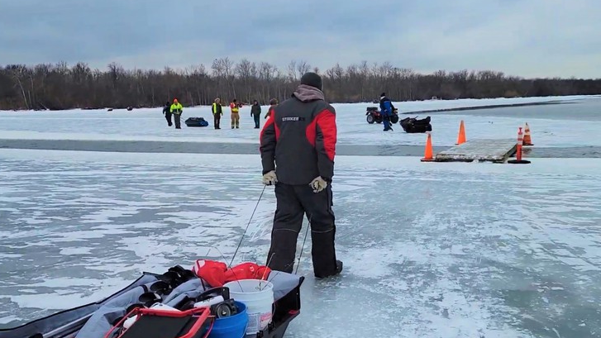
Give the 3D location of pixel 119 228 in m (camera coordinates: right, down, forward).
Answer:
(-2.14, 0.70, 6.11)

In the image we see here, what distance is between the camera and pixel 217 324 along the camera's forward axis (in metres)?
2.52

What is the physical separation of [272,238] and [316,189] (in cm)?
57

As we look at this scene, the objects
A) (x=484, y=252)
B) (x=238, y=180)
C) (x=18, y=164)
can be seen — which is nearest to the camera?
(x=484, y=252)

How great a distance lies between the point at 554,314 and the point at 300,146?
2.14 meters

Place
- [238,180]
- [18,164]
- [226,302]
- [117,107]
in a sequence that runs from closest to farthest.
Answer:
[226,302]
[238,180]
[18,164]
[117,107]

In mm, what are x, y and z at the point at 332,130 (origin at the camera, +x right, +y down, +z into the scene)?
(246, -290, 3943)

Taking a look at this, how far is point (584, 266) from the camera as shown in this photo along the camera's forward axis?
4.52 m

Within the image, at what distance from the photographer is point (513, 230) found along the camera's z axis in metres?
5.75

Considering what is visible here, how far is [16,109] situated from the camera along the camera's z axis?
73.7m

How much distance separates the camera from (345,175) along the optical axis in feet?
33.7

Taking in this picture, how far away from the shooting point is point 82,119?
3983 cm

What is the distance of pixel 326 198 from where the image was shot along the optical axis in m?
4.16

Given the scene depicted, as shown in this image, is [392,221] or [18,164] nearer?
[392,221]

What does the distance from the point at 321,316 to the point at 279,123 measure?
1.50 m

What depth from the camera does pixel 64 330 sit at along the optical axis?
8.62ft

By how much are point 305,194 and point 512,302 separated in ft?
5.65

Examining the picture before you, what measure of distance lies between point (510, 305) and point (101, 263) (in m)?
3.51

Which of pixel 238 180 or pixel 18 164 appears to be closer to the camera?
pixel 238 180

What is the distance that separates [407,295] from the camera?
3913mm

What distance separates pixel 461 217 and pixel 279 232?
313 cm

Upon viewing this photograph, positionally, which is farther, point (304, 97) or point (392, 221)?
point (392, 221)

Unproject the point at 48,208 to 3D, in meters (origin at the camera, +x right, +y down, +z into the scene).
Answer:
(-3.58, 0.56, 7.36)
